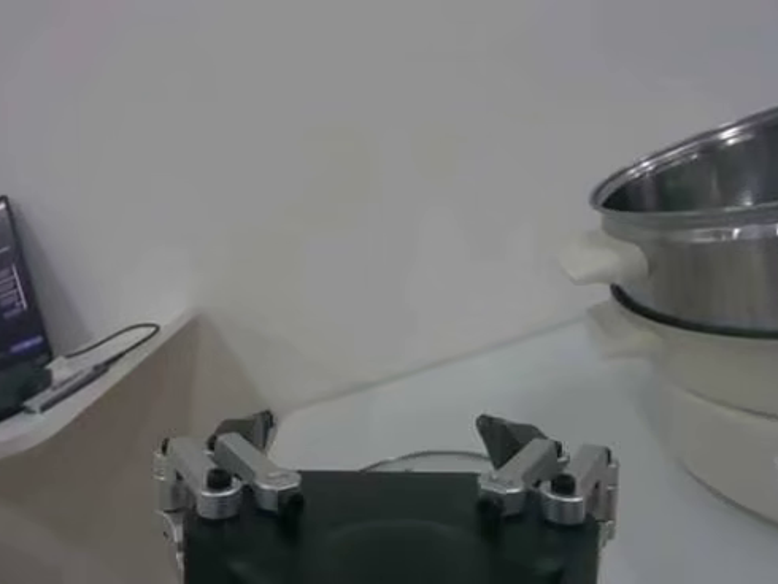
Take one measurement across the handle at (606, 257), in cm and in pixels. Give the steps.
Real size ~ 5.9 cm
Edges: (559, 257), (645, 257)
Size in the image = 645 - 559 = 86 px
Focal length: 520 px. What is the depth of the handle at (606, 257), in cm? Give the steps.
Distance = focal length * real size / size in the image = 520 * 5.9 / 86 = 35.7 cm
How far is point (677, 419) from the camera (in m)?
0.38
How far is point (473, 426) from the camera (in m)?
0.57
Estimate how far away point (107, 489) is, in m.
0.87
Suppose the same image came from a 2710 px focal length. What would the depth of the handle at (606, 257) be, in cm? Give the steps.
Distance = focal length * real size / size in the image = 2710 * 5.9 / 86 = 185.9 cm
